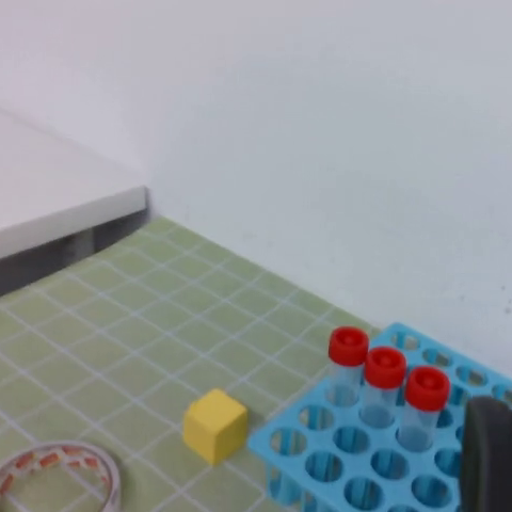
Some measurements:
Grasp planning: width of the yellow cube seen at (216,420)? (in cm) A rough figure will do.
~6 centimeters
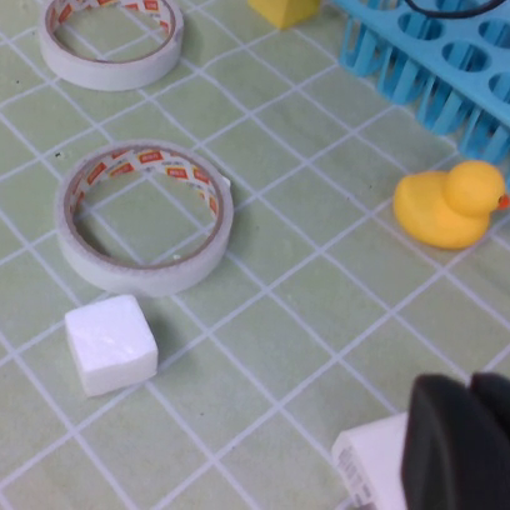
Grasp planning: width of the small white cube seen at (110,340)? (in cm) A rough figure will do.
~4 centimeters
